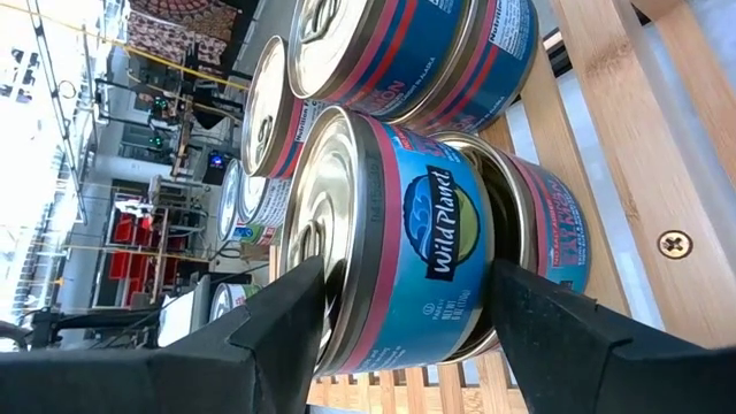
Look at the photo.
Find the distance between the red-labelled tin at 552,224 and the camera. Answer: About 0.124 m.
Relative to the gripper, how far over to the left or right is the red-labelled tin at 552,224? Answer: 0.050 m right.
Tell me the sideways distance I'd have to cover to line up with the blue-labelled top tin at 391,240. Answer: 0.006 m left.
